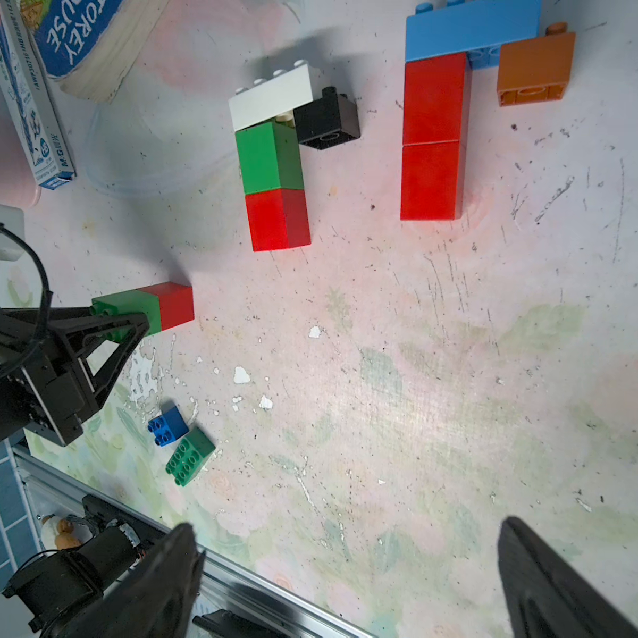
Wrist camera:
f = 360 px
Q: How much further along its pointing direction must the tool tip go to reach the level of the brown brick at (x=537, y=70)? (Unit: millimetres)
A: 147 millimetres
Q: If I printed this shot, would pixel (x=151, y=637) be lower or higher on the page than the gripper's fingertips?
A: lower
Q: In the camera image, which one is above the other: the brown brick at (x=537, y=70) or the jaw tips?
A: the brown brick at (x=537, y=70)
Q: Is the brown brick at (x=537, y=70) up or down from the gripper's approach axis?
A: up
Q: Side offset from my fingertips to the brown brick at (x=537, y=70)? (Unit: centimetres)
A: right: 9.5 centimetres
